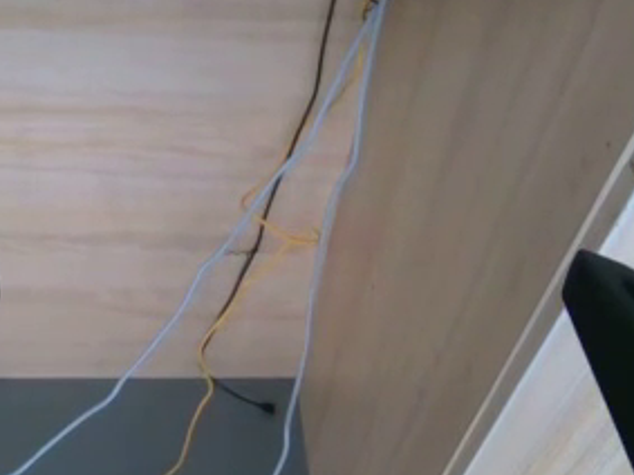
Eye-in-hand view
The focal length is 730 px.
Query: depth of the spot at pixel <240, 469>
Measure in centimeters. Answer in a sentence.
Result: The camera sees the spot at pixel <240, 469> at a depth of 108 centimeters.
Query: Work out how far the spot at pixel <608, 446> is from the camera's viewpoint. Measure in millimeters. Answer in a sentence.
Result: The spot at pixel <608, 446> appears at a camera distance of 570 millimeters.
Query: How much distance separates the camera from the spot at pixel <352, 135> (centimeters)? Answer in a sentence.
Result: In camera coordinates, the spot at pixel <352, 135> has a depth of 92 centimeters.
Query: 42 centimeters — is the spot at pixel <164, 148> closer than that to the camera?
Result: No.
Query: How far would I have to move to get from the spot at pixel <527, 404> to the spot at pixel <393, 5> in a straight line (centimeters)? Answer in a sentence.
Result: The spot at pixel <527, 404> and the spot at pixel <393, 5> are 45 centimeters apart.
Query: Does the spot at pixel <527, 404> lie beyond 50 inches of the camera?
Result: No.
